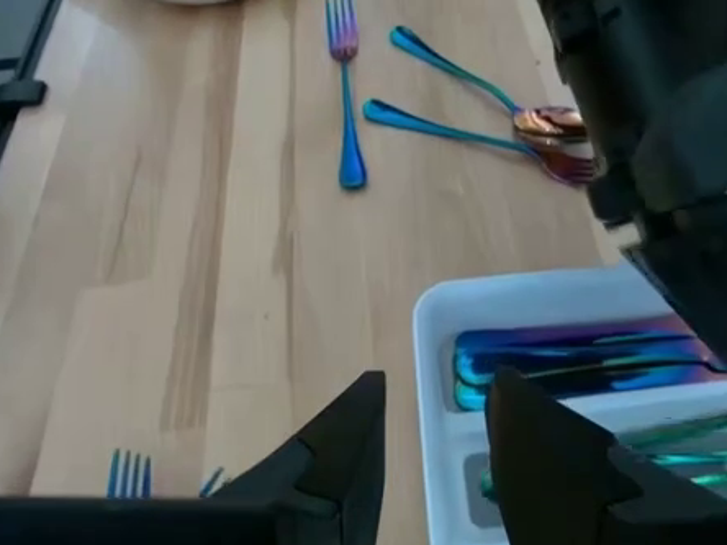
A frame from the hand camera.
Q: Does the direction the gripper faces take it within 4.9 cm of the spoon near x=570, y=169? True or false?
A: false
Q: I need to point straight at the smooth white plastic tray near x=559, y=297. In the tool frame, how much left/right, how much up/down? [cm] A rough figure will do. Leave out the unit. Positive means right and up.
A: [8, -4]
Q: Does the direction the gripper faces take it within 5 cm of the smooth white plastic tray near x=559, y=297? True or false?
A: false
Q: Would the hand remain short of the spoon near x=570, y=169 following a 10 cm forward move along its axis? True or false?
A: true
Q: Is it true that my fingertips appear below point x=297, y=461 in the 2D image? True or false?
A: false
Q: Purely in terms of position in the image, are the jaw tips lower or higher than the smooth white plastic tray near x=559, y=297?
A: lower
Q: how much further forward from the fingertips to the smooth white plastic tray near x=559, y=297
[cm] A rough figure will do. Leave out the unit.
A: 15
